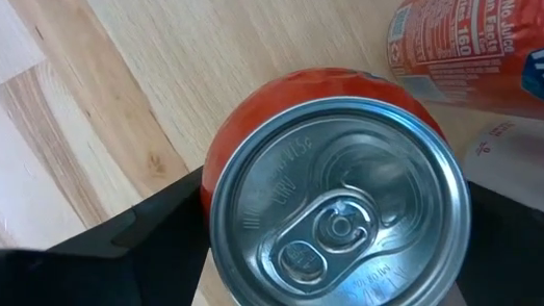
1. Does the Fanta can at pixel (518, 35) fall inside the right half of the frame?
yes
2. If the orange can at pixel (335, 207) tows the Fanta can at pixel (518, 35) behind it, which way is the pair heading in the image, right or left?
left
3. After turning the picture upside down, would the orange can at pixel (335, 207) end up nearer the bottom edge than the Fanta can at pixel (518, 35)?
no
